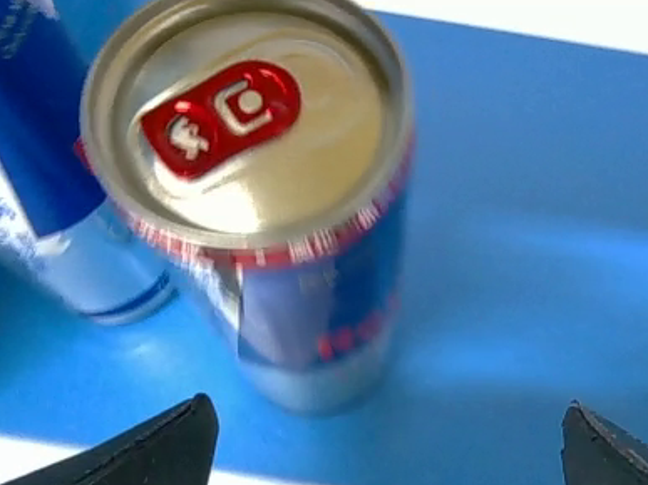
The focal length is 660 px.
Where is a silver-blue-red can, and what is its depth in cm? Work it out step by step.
Position in the image: (257, 186)
Opposite edges: (174, 261), (409, 77)
Apparent size = sqrt((409 - 174)^2 + (261 - 77)^2) = 298 px
True size: about 4.7 cm
Depth = focal length * true size / apparent size = 660 * 4.7 / 298 = 10.4 cm
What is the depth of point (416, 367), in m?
0.230
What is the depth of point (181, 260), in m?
0.105
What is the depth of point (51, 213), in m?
0.157
